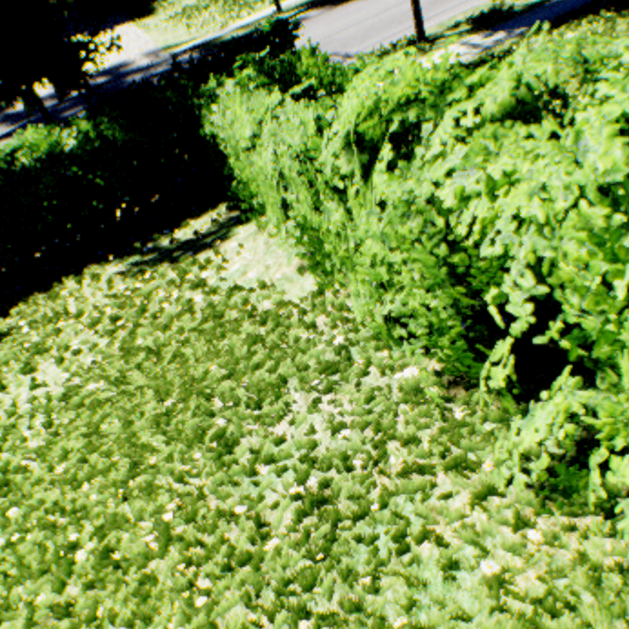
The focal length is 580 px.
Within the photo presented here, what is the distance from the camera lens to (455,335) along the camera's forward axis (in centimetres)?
307

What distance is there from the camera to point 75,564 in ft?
10.3

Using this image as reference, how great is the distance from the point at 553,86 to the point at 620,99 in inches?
29.5

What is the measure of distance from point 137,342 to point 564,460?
406cm

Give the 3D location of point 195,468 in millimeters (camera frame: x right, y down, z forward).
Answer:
(-753, 983, 3565)

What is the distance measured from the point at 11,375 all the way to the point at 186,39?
22.3 meters

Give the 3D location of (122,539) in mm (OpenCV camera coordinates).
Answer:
(-1111, 1307, 3208)

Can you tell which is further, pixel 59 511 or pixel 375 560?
pixel 59 511

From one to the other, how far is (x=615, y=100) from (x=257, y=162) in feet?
13.5

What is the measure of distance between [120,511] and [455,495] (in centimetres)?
201

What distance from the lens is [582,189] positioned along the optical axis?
214 centimetres

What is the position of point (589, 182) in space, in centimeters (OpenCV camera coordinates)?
(82, -38, 180)

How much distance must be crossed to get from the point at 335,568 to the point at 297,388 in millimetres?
1623

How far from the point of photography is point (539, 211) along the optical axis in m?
2.03

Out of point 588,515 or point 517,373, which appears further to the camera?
point 517,373

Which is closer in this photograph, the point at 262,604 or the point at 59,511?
the point at 262,604

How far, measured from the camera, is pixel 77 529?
3352 millimetres

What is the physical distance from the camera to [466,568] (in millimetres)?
2293

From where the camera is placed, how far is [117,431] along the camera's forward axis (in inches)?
167

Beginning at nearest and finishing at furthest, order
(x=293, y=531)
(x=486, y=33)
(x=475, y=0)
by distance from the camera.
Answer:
(x=293, y=531), (x=486, y=33), (x=475, y=0)

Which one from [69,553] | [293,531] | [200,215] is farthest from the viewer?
[200,215]

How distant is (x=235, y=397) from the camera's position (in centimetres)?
410

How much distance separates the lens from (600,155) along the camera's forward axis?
1998mm
